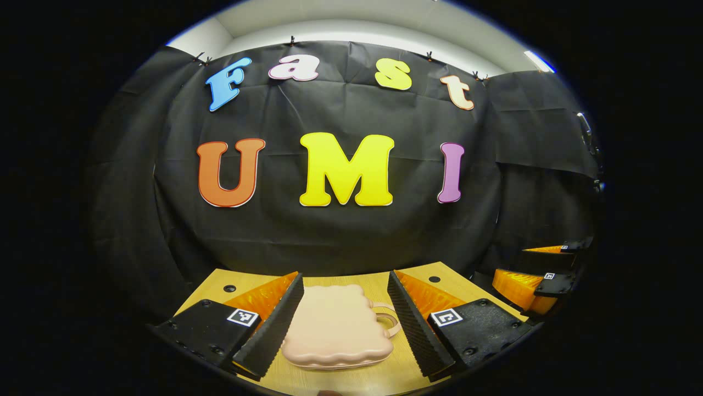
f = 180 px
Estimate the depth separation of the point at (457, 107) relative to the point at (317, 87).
8.6 cm
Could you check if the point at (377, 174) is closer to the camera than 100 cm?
yes
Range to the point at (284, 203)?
56.7 cm
